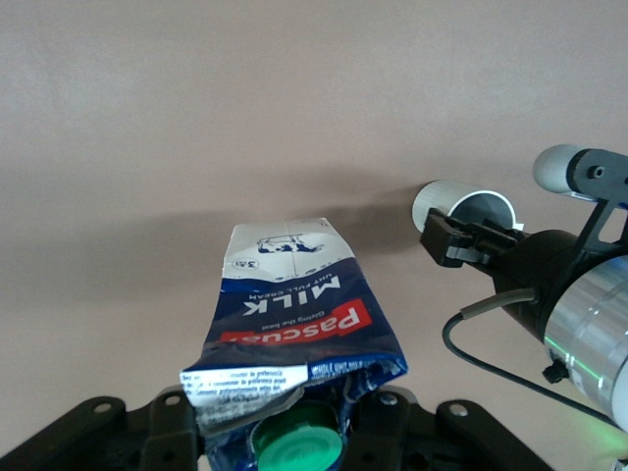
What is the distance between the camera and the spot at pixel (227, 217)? Approx. 0.453 metres.
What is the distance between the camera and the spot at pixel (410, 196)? Approx. 0.482 metres.
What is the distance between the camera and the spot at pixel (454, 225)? Approx. 0.329 metres.
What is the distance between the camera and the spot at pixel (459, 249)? Approx. 0.303 metres.
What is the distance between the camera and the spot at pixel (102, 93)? Approx. 0.395 metres.
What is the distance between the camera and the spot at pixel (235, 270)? Approx. 0.184 metres.
